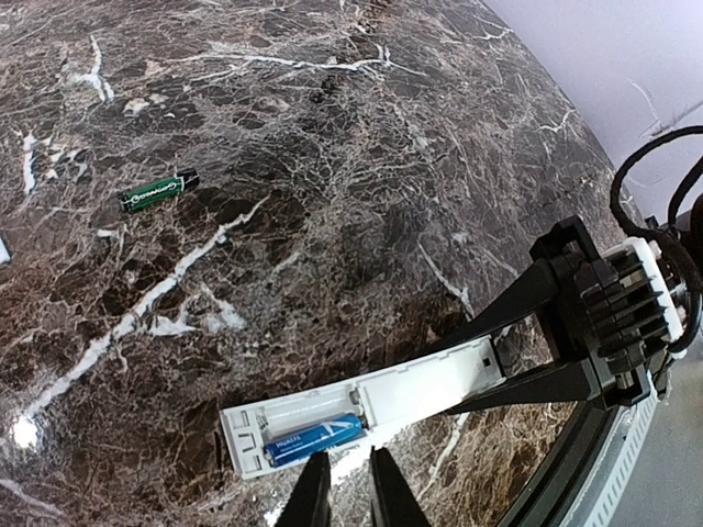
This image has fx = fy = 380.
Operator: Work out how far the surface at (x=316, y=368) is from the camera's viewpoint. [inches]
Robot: Approximately 7.0 in.
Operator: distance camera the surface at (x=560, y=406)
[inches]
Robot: Somewhere near 9.5 in.
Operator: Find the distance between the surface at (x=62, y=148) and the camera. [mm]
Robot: 157 mm or so.
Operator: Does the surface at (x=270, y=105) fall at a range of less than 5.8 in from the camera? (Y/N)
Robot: N
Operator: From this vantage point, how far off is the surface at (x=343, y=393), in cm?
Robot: The camera is 16.0 cm from the surface at (x=343, y=393).
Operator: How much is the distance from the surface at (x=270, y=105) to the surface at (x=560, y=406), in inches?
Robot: About 11.8 in apart.
